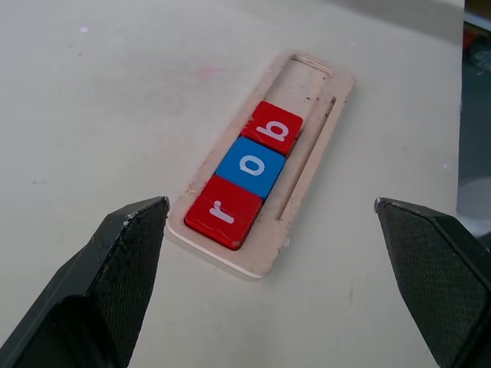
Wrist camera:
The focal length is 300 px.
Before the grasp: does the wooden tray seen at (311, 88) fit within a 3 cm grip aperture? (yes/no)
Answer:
No
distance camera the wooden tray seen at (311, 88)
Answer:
Close to 216 mm.
